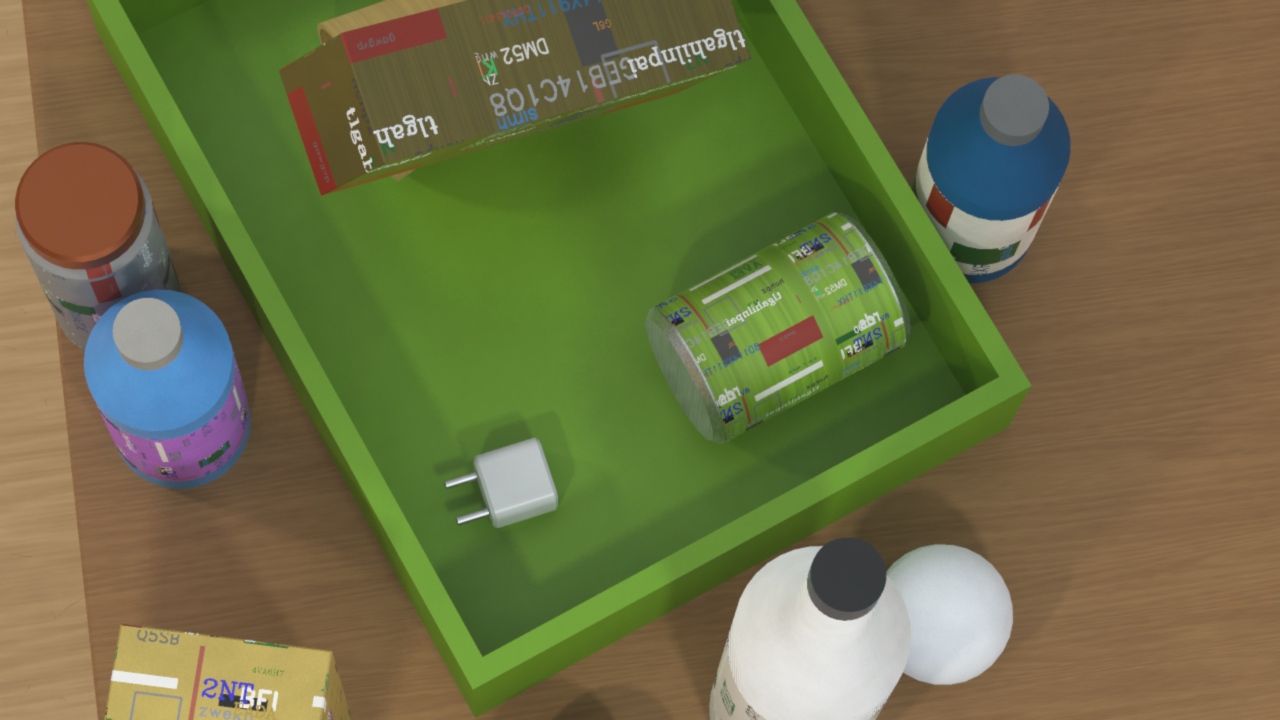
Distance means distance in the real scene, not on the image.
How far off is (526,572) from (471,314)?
134mm

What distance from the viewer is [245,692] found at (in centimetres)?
138.5

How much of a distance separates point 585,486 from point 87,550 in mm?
243

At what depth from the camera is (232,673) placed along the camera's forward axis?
4.549 ft

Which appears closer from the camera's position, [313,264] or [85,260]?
[85,260]

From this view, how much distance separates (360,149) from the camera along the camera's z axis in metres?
1.46

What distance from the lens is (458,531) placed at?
1.58 metres

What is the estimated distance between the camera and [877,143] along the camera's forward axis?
1.56m

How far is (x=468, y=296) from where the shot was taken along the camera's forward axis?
1610 millimetres

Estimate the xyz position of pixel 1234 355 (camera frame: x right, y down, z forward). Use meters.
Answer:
(0.297, -0.002, 1.619)

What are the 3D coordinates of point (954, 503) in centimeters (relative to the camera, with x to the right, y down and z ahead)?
(15.4, 7.0, 159.2)

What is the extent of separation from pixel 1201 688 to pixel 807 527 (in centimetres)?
20.7

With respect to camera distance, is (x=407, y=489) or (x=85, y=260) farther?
(x=407, y=489)

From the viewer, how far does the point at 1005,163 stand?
1.50 metres

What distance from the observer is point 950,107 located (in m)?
1.52

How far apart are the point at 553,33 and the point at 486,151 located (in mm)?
149
